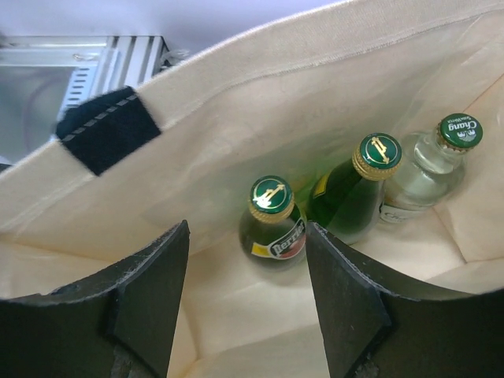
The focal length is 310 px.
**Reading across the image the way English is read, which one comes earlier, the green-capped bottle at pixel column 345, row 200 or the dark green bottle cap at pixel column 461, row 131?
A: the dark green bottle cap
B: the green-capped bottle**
B

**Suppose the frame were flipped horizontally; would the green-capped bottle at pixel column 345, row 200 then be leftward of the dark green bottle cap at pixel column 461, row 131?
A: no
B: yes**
A

